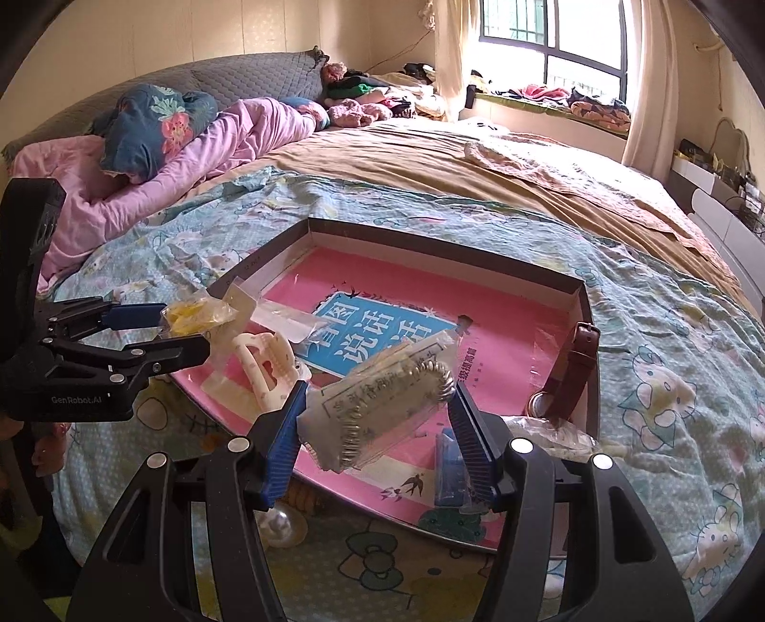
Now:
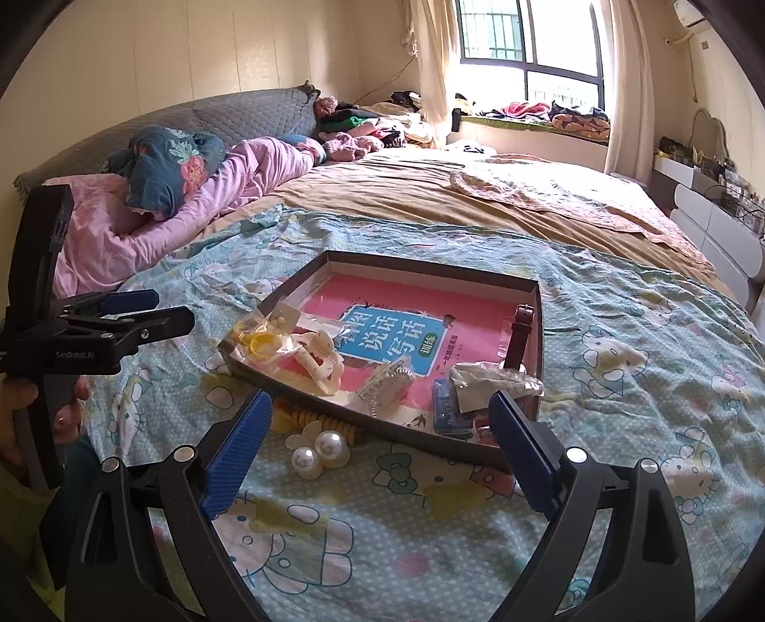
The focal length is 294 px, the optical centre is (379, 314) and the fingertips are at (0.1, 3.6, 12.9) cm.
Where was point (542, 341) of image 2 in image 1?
[597, 375]
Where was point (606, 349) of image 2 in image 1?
[660, 383]
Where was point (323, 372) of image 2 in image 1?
[274, 400]
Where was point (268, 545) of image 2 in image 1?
out of view
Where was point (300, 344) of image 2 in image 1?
[249, 350]
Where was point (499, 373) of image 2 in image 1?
[548, 437]
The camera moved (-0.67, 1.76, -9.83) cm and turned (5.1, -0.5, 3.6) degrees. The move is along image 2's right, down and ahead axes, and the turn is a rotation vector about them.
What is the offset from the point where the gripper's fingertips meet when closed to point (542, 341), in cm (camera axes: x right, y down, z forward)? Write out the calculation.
Same point in image 1: (597, 375)
Lens distortion: too large to triangulate
Depth by eye: about 24.3 cm
Right of the camera: about 15.2 cm
Down from the camera: about 2.5 cm
Offset = (right, down, depth) - fingertips = (15.2, 2.5, 24.3) - (0.1, 3.6, 12.9) = (15.1, -1.1, 11.4) cm
Between the fingers? no
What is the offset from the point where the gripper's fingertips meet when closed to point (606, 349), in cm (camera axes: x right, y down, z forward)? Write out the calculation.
Same point in image 1: (660, 383)
Lens distortion: too large to triangulate
Depth by eye: about 24.5 cm
Right of the camera: about 24.4 cm
Down from the camera: about 3.8 cm
Offset = (right, down, depth) - fingertips = (24.4, 3.8, 24.5) - (0.1, 3.6, 12.9) = (24.3, 0.2, 11.6) cm
Between the fingers? no
